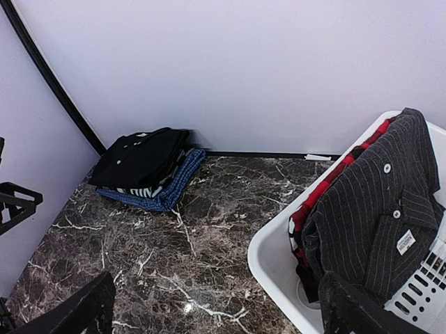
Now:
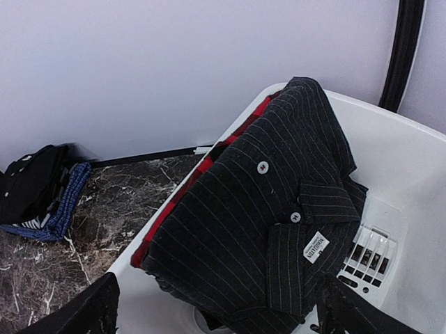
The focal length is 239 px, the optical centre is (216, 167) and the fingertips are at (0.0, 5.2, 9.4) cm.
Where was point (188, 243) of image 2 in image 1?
[336, 211]
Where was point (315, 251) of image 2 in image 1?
[405, 245]
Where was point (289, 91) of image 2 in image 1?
[404, 118]
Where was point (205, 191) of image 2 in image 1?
[353, 176]
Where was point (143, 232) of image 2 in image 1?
[300, 200]
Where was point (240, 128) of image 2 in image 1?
[369, 139]
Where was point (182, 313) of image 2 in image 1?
[289, 283]
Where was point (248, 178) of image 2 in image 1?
[377, 174]
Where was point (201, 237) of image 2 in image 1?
[343, 209]
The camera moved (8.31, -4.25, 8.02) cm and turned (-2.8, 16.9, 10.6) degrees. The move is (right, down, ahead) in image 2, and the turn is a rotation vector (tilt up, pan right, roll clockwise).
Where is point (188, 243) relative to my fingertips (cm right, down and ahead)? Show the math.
Same point in image 1: (336, 211)
Lens distortion: too large to triangulate
Depth ~ 17.9 cm
Right of the camera ~ -2.2 cm
Down from the camera ~ 5.9 cm
From the fingertips = (right, down, depth) - fingertips = (-2.2, 5.9, 17.9) - (0.0, 5.2, 9.4) = (-2.2, 0.7, 8.5) cm
Would the fingertips close on that exact spot? no
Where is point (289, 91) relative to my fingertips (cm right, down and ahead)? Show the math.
Same point in image 1: (404, 118)
Lens distortion: too large to triangulate
Depth ~ 23.6 cm
Right of the camera ~ 7.7 cm
Down from the camera ~ -8.0 cm
From the fingertips = (right, down, depth) - fingertips = (7.7, -8.0, 23.6) - (0.0, 5.2, 9.4) = (7.7, -13.2, 14.2) cm
Would the fingertips close on that exact spot? no
